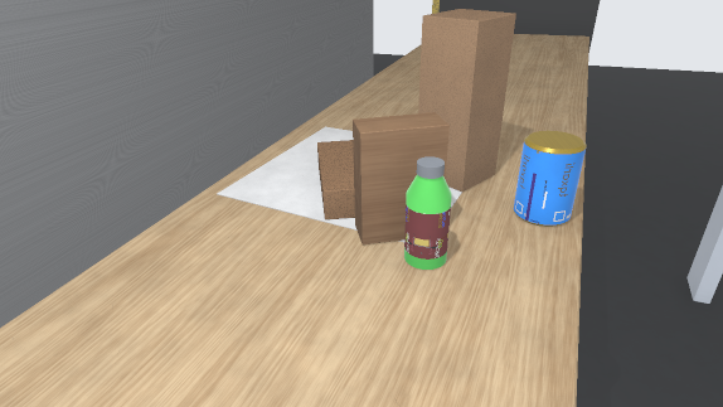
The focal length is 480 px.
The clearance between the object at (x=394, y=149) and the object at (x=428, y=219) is 1.7 centimetres.
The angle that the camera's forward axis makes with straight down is 61°.
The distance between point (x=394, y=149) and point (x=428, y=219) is 9.2 centimetres.
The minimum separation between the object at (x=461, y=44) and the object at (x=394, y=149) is 9.4 centimetres.
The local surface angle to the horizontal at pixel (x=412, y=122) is 2°.
